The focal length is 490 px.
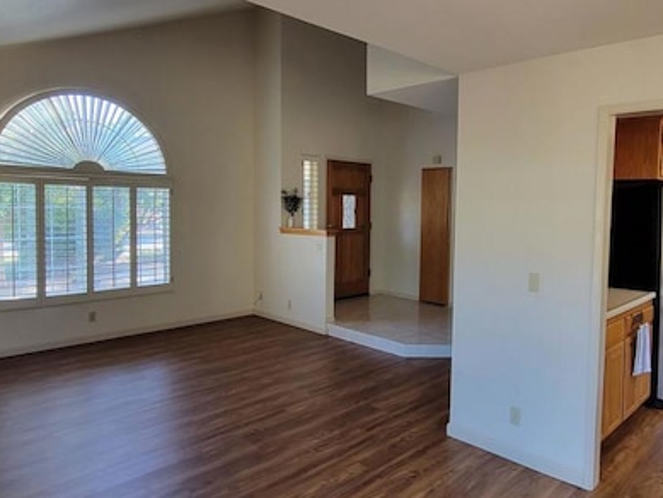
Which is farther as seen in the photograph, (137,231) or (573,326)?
(137,231)

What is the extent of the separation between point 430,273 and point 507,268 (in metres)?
4.14

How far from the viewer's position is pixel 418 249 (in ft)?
24.5

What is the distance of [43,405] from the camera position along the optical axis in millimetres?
4187

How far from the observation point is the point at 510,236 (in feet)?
9.92

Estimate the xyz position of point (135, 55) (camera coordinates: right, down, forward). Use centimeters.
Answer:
(-224, -226, 594)

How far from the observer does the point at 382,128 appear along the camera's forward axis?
25.4 ft

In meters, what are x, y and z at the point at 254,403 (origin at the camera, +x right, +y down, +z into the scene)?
(-0.59, 1.23, 4.10)

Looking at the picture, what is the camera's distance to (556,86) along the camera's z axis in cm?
274

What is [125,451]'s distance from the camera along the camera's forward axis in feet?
11.2

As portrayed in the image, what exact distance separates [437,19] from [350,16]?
0.41 metres

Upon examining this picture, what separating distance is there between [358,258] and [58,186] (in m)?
4.01

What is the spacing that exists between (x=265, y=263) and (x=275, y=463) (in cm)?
408

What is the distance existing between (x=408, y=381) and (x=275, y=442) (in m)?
1.49

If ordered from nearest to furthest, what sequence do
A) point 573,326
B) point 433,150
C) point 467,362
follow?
1. point 573,326
2. point 467,362
3. point 433,150

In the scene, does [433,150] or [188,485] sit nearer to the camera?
[188,485]

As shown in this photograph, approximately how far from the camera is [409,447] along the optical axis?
3292 millimetres

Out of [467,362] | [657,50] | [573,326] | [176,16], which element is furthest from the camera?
[176,16]

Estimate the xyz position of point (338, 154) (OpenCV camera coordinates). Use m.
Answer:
(0.13, -1.40, 7.23)

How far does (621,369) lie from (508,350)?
33.0 inches

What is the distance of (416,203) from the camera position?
293 inches

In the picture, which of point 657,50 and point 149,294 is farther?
point 149,294

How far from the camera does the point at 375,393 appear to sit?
13.8 feet
